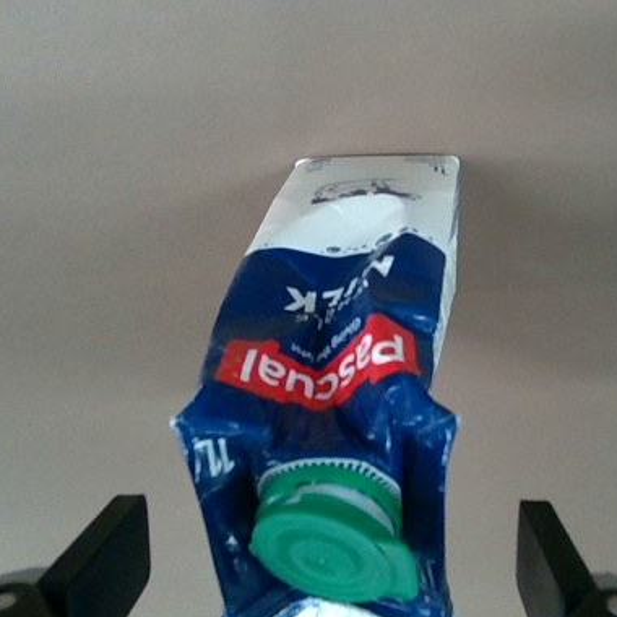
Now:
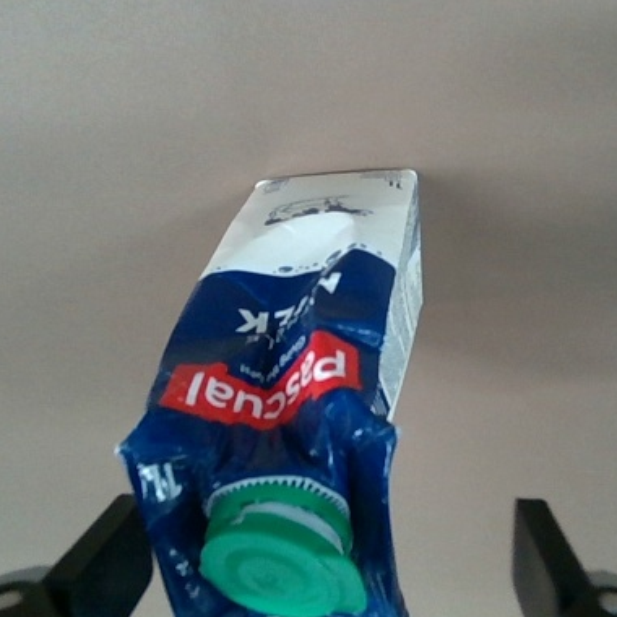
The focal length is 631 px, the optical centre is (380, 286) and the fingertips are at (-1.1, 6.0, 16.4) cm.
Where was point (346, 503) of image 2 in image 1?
[400, 489]
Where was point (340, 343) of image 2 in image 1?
[396, 327]
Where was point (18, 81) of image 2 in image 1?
[63, 46]
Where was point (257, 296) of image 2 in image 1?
[305, 275]
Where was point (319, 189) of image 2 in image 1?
[363, 170]
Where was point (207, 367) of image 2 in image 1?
[259, 344]
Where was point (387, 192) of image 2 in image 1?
[433, 177]
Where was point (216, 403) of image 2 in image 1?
[269, 381]
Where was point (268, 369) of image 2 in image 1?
[319, 349]
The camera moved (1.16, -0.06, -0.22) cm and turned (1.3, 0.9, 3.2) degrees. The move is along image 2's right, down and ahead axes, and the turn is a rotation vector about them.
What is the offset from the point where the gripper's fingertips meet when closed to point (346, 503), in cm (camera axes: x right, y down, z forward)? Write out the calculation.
Same point in image 1: (400, 489)
Lens distortion: small
Without the rotation = (400, 489) rotated by (-1.3, -0.9, -3.2) degrees = (402, 504)
Shift in x = 402 - 346 = 56 px
Pixels from centre = 402 - 380 = 22 px
Depth = (focal length * move right - pixels from centre * move ahead) / shift = (631 * 1.16 - 22 * (-0.22)) / 56 = (731.96 - (-4.84)) / 56 = 736.8 / 56 = 13.2 cm
Right of the camera = (x - centre x) * depth / focal length = (346 - 380) * 13.2 / 631 = -0.7 cm
Down from the camera = (y - centre y) * depth / focal length = (503 - 286) * 13.2 / 631 = 4.5 cm
Offset = (right, down, depth) - fingertips = (-0.7, 4.5, 13.2) - (-1.1, 6.0, 16.4) = (0.4, -1.5, -3.2) cm
Between the fingers? maybe
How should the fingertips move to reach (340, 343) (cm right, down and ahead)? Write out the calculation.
Same point in image 1: (396, 327)
Lens distortion: small
Without the rotation = (396, 327) rotated by (-1.3, -0.9, -3.2) degrees = (389, 341)
Shift in x = 389 - 340 = 49 px
Pixels from centre = 389 - 380 = 9 px
Depth = (focal length * move right - pixels from centre * move ahead) / shift = (631 * 1.16 - 9 * (-0.22)) / 49 = (731.96 - (-1.98)) / 49 = 733.94 / 49 = 15.0 cm
Right of the camera = (x - centre x) * depth / focal length = (340 - 380) * 15.0 / 631 = -1.0 cm
Down from the camera = (y - centre y) * depth / focal length = (343 - 286) * 15.0 / 631 = 1.4 cm
Offset = (right, down, depth) - fingertips = (-1.0, 1.4, 15.0) - (-1.1, 6.0, 16.4) = (0.1, -4.6, -1.4) cm
Between the fingers? no
